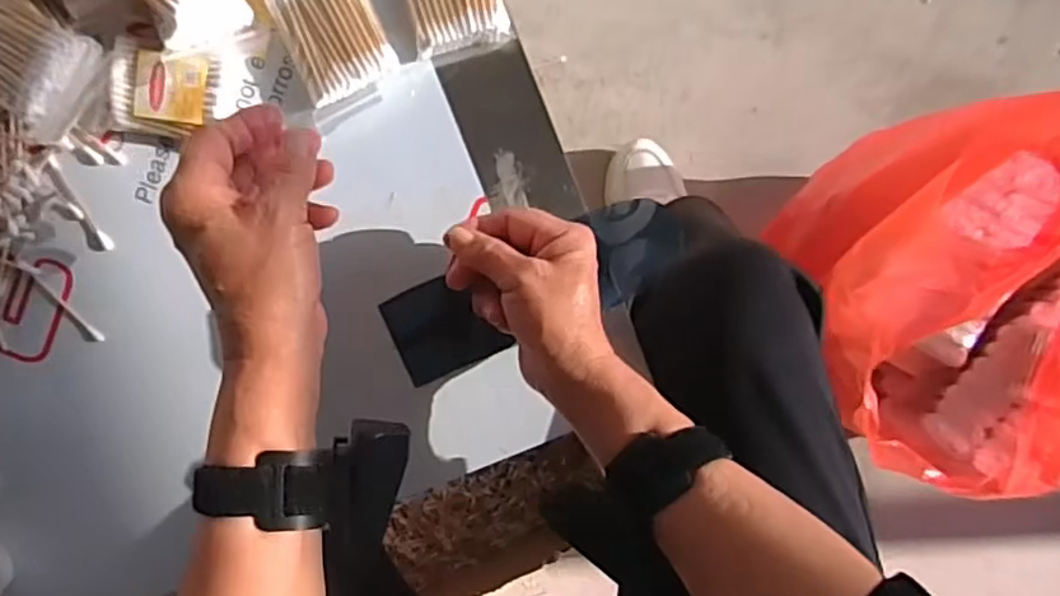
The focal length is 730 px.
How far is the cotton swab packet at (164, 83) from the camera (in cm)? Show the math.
Edge pixels: (107, 87), (219, 87)
Physical size ≈ 6.9 cm
Apparent size = 219 - 107 = 112 px
Depth = focal length · physical size / apparent size = 730 · 6.9 / 112 = 45.0 cm
